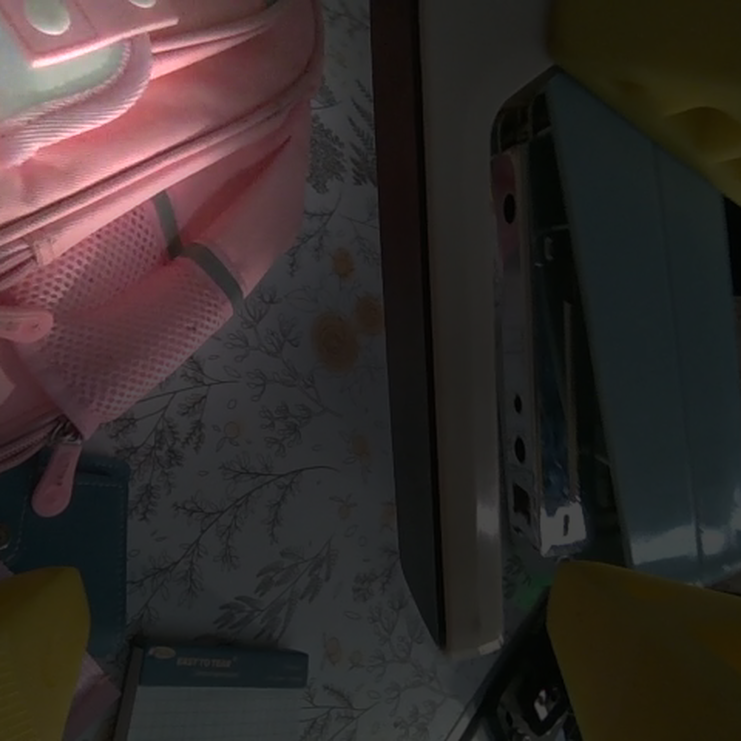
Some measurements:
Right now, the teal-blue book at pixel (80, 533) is 18cm from the gripper tips.
